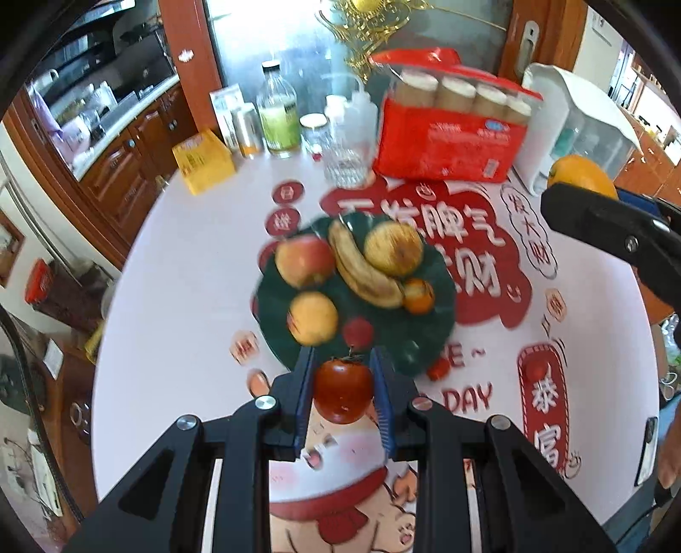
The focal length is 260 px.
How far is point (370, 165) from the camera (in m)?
0.45
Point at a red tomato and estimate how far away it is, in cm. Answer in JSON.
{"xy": [343, 391], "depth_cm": 10.3}
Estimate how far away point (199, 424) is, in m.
0.07
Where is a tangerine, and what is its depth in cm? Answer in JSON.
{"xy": [419, 294], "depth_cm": 27.4}
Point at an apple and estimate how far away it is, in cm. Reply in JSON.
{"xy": [304, 262], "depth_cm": 28.5}
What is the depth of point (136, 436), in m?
0.24
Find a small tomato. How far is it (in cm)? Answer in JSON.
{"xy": [439, 368], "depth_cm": 26.4}
